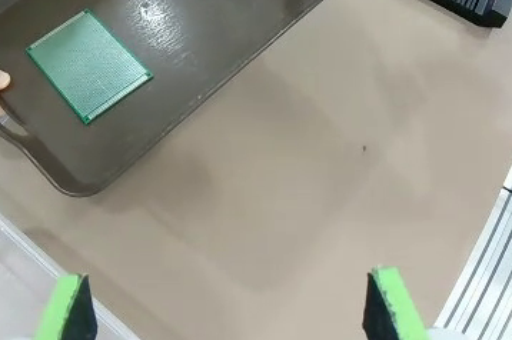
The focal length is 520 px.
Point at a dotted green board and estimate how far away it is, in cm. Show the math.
Location: (90, 67)
Opposite edges: (56, 89), (117, 40)
Size in the image = √((117 − 56)² + (89 − 40)²) = 78 px
Real size ≈ 8.5 cm
Depth = focal length × real size / size in the image = 520 × 8.5 / 78 = 56.7 cm
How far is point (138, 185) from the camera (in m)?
0.61
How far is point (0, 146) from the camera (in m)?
0.64
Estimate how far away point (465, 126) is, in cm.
65.1
